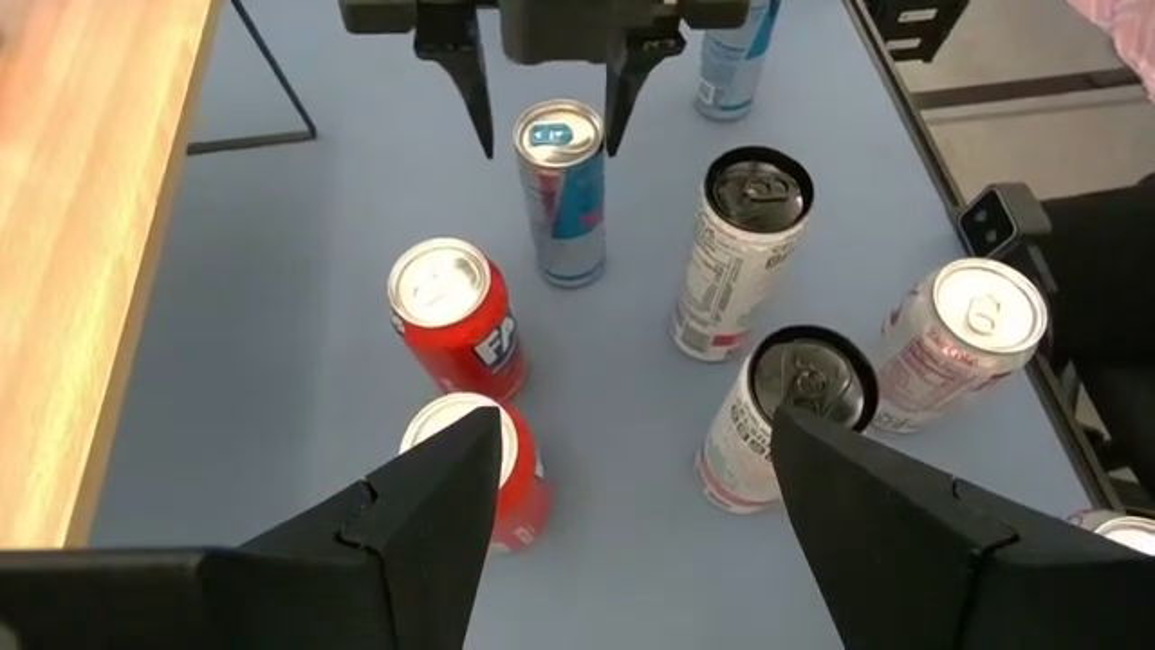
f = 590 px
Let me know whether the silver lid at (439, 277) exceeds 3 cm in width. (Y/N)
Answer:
Y
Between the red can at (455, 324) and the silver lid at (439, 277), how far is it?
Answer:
2.8 cm
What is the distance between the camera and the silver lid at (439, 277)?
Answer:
30.4 cm
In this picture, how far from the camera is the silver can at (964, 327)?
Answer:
28.5 cm
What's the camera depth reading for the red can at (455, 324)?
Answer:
29.5 cm
